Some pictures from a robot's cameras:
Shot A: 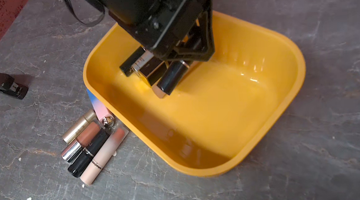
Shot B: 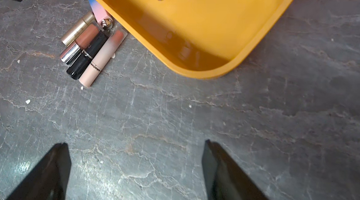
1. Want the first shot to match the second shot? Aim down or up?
down
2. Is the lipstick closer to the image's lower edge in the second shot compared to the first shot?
no
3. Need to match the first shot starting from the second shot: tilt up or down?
up
